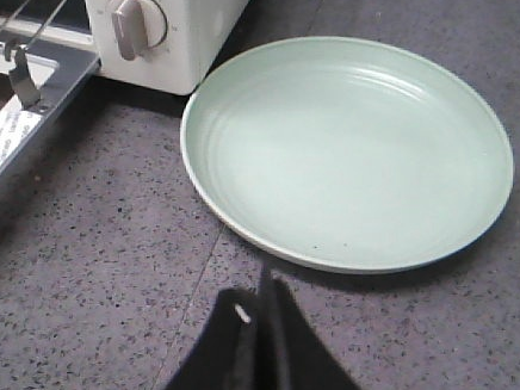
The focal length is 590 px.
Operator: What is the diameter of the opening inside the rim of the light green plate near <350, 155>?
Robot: 7.4 in
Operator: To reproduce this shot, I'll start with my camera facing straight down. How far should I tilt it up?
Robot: 41 deg
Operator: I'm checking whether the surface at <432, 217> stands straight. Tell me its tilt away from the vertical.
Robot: 76 deg
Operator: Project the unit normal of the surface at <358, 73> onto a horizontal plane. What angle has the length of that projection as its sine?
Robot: 27 deg
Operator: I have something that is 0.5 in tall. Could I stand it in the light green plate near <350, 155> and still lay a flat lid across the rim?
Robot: Yes
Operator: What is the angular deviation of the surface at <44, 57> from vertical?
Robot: 83 deg
